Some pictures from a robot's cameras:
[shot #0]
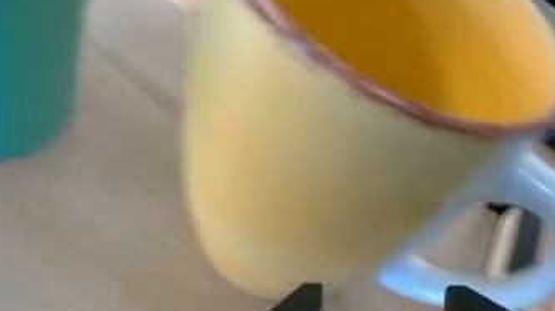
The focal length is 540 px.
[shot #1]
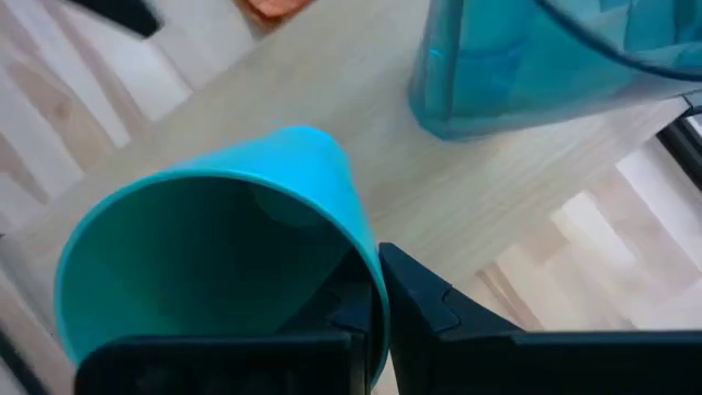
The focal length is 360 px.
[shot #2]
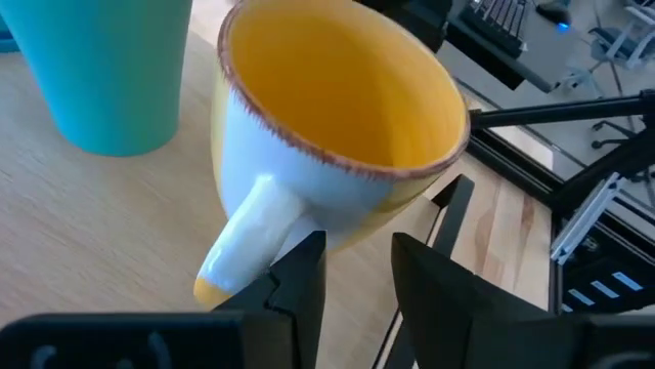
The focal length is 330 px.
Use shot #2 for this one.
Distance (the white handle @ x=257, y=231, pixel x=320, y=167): 3 cm.
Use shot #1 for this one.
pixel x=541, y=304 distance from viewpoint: 36 cm.
